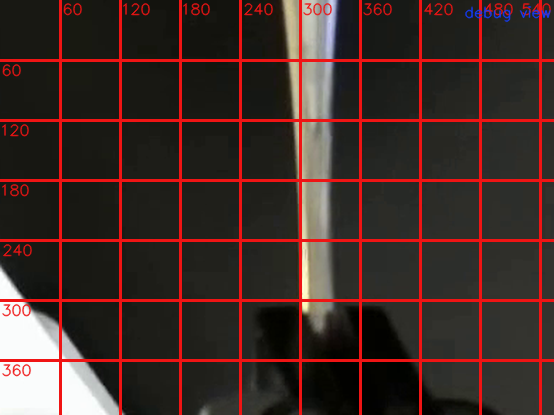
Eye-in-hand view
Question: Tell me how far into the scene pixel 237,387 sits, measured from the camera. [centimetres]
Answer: 26

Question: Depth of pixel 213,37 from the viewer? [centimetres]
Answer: 23

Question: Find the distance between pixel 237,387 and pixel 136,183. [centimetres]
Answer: 6

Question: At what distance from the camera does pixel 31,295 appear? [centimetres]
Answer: 25

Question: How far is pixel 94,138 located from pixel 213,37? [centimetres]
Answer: 4

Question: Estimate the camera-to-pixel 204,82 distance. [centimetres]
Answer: 23

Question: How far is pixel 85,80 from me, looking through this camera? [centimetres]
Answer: 23

